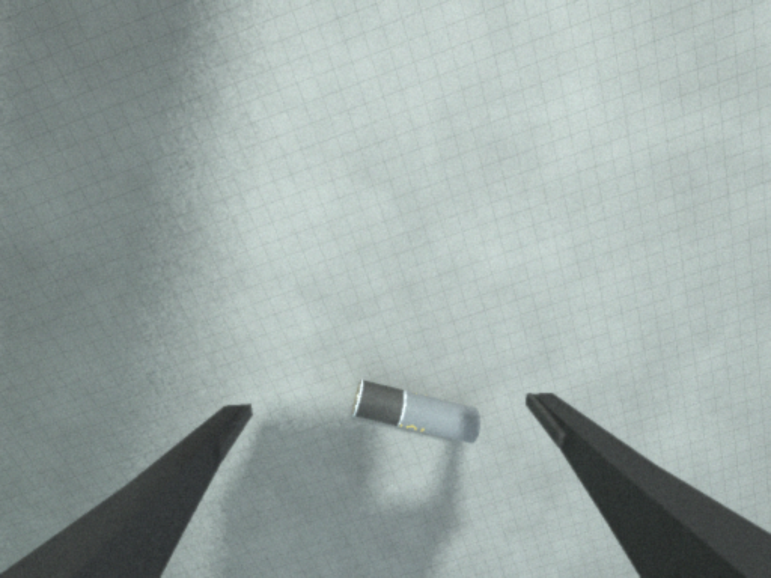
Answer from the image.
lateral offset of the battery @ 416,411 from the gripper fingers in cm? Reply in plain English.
Roughly 1.5 centimeters right for the battery @ 416,411.
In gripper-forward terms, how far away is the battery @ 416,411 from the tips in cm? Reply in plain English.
Estimated 4.4 centimeters.
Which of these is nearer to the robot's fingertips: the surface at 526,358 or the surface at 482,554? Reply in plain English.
Looks like the surface at 526,358.
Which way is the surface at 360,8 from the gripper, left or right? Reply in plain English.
I'm going with left.
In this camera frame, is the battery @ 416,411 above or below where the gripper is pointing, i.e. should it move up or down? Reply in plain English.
Down from the camera's view.
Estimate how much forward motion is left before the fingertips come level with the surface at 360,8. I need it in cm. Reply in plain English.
Close to 6.4 centimeters.
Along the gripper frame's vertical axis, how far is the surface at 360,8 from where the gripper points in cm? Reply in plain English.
Roughly 14.7 centimeters up.
